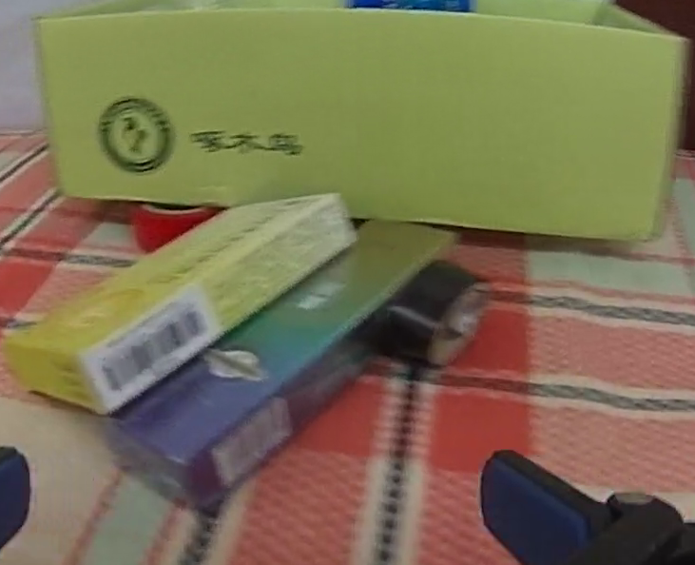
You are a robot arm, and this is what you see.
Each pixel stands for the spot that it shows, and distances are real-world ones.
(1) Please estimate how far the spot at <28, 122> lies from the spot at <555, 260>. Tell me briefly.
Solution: 15 inches
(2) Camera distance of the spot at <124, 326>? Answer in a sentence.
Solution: It's 8 inches away.
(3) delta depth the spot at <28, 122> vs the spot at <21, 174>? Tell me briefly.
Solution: About 4 inches further away.
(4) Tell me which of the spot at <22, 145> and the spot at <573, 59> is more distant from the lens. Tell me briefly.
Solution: the spot at <22, 145>
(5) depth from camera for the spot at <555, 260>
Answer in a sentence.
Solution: I'd say 12 inches.
